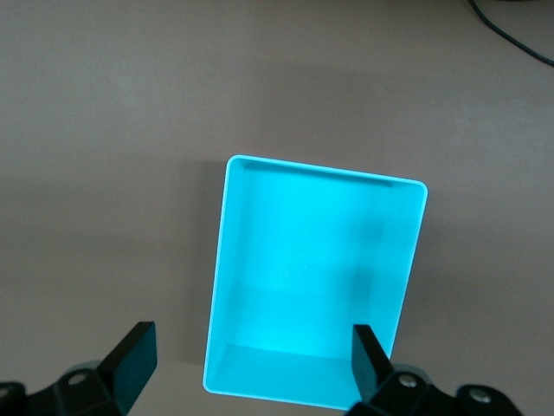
[request] how far away is the point at (372, 126) from the camera in this shot
[reply] About 474 mm from the camera.
[request] how about the point at (49, 110), is it farther than 300 mm from the camera
(yes/no)
[reply] Yes.
[request] the depth at the point at (280, 276)?
[reply] Roughly 507 mm.
